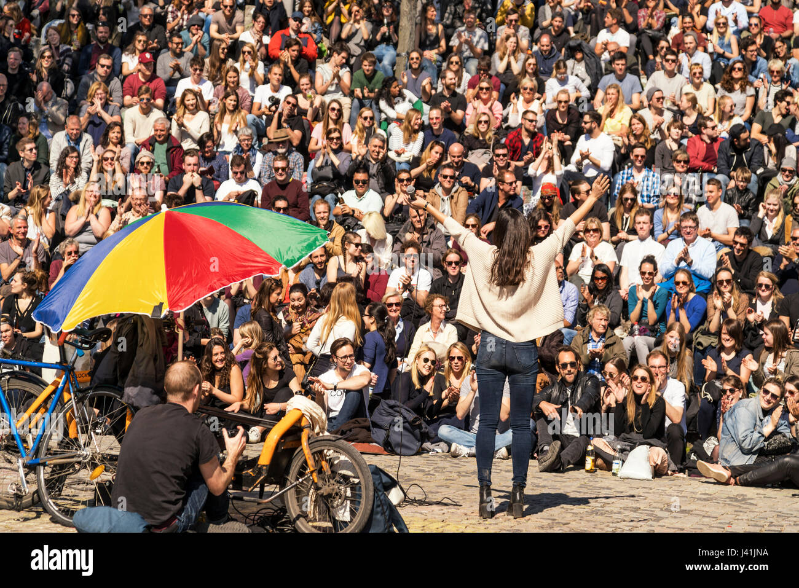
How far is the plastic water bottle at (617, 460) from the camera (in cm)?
1044.5
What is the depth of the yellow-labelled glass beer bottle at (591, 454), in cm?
1060.9
